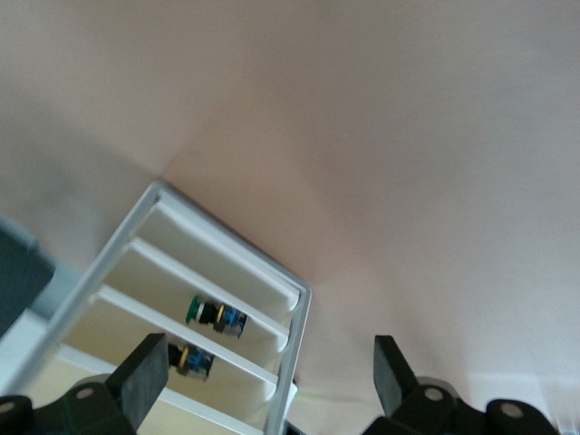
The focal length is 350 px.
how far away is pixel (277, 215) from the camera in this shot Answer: roughly 45.1 centimetres
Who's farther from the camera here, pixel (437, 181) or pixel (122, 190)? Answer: pixel (122, 190)
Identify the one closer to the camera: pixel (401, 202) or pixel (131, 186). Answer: pixel (401, 202)
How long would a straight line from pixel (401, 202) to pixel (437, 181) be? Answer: roughly 4.6 centimetres
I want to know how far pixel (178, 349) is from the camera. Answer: roughly 43.2 centimetres
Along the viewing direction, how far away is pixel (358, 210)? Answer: roughly 40.6 centimetres
